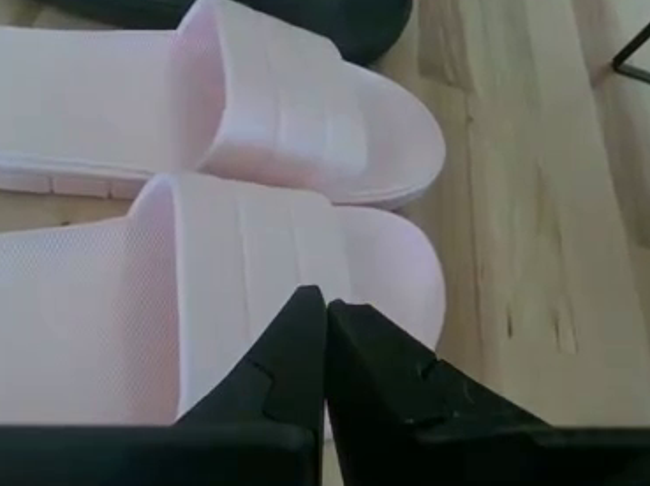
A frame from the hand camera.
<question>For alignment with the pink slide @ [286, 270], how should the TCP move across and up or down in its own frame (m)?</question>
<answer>It's 0.005 meters left and 0.035 meters down in the gripper's frame.</answer>
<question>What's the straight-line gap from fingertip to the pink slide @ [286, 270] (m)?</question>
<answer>0.093 meters away.</answer>
